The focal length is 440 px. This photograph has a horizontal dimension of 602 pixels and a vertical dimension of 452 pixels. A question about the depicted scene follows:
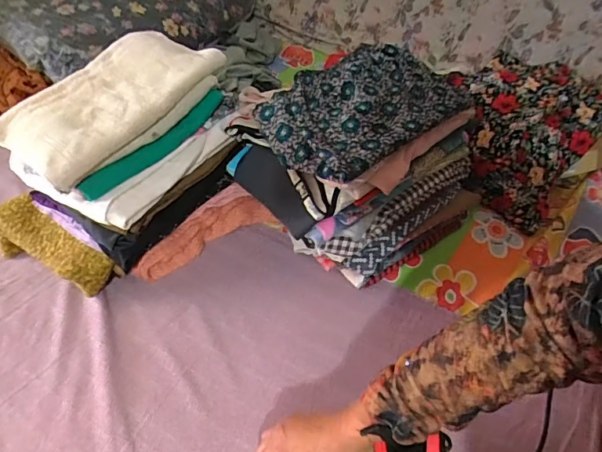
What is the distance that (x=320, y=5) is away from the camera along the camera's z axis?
1.409 metres

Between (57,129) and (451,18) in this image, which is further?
(451,18)

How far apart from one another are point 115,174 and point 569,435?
72.1 centimetres

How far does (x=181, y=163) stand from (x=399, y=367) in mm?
432

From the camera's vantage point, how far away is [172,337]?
25.91 inches

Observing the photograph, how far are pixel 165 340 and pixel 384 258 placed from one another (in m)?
0.361

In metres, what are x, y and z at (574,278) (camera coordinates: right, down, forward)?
(0.210, 0.041, 0.334)

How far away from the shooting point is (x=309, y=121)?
0.643 m

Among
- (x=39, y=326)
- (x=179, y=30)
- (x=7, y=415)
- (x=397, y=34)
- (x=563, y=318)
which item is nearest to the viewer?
(x=563, y=318)

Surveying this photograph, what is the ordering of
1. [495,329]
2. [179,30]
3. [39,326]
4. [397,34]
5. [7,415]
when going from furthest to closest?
[397,34]
[179,30]
[39,326]
[7,415]
[495,329]

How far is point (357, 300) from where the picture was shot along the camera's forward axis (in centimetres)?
72.2

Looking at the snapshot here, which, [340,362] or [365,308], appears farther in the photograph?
[365,308]

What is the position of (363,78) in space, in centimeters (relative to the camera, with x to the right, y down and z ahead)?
(9.9, -23.4, 69.4)

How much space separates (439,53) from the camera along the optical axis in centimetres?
129.7

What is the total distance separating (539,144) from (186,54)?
0.717m

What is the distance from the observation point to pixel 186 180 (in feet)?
2.249

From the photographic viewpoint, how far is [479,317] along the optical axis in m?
0.391

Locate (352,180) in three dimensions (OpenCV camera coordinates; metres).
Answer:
(0.069, -0.062, 0.586)

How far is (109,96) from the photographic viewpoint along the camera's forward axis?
67.2 centimetres

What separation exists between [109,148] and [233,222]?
0.263 metres

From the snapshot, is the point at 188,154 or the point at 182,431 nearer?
the point at 182,431

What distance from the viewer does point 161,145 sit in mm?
656

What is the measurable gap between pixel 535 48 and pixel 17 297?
1348mm
